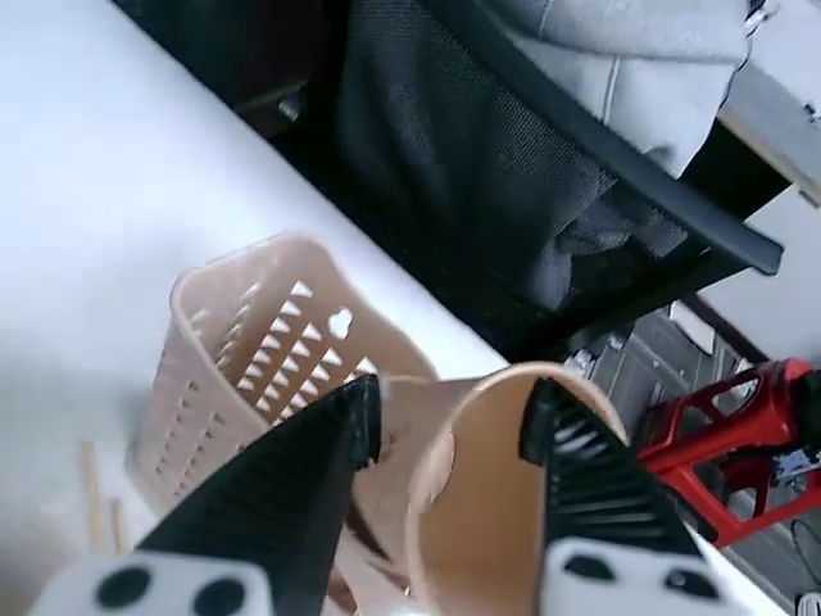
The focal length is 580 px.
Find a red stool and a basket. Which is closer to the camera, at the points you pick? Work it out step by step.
Red stool: pixel (765, 422), depth ≈ 131.7 cm
Basket: pixel (270, 330), depth ≈ 30.2 cm
Compare the depths: 30.2 < 131.7
Closer: basket
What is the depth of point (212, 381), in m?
0.217
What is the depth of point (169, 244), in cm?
41.4
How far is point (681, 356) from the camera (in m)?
1.953
